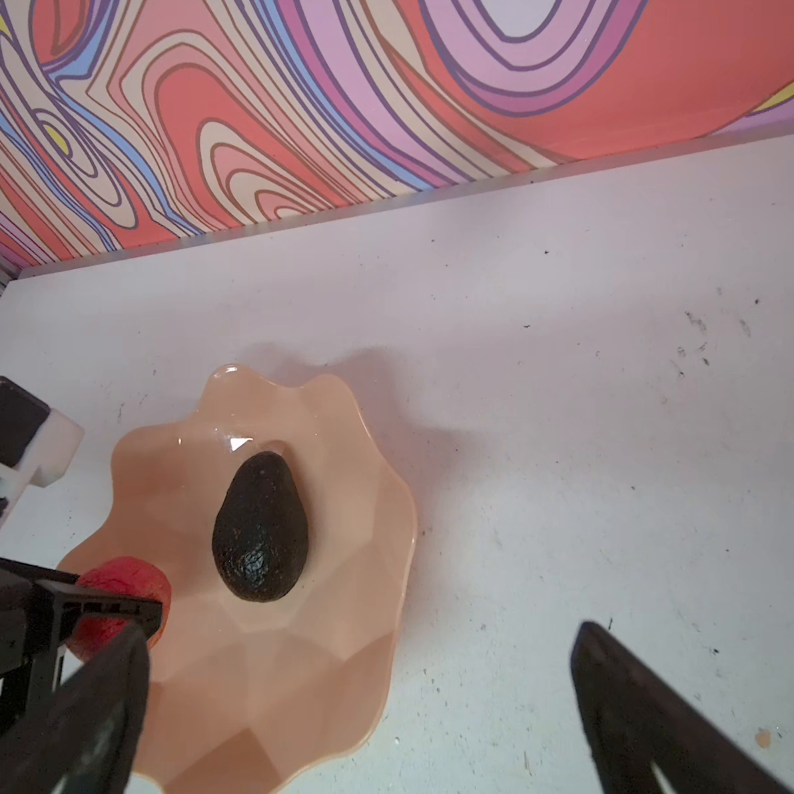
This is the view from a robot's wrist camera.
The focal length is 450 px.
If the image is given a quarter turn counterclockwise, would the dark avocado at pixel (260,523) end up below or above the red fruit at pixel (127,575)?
above
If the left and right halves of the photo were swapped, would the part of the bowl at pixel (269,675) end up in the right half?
yes
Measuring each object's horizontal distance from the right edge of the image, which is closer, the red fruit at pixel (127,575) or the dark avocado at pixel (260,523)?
the dark avocado
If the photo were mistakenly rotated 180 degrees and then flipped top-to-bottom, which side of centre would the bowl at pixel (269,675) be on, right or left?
right
